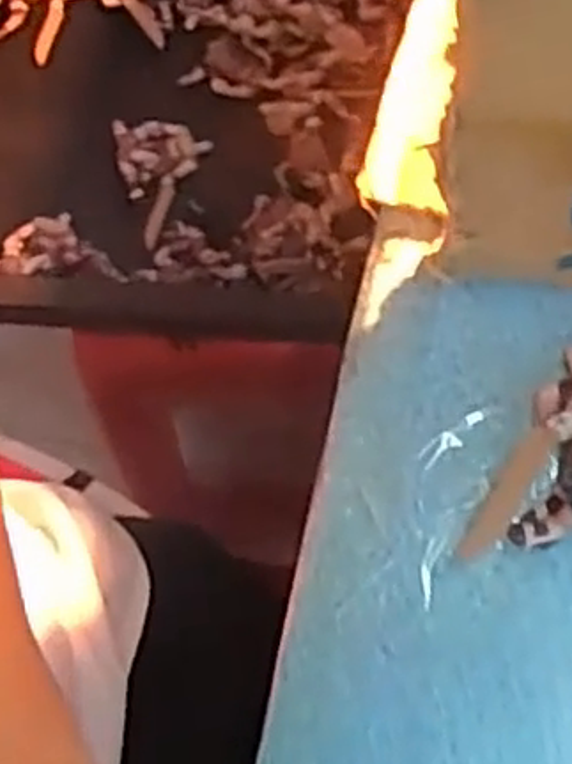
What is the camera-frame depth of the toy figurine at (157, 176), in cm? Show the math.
Edge pixels: (152, 120), (152, 251)
True span parallel to the image plane ≈ 8.2 cm
Span in pixels = 251 - 120 = 131 px
Focal length ≈ 1130 px
Distance from the camera = focal length · true span / span in pixels = 1130 · 8.2 / 131 = 70.7 cm
